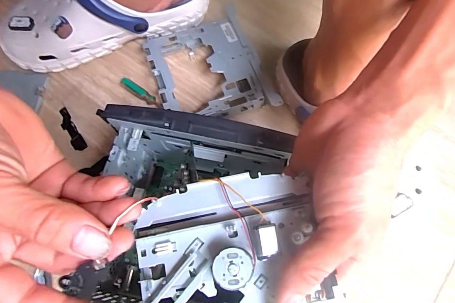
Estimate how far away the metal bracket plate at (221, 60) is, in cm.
41.2
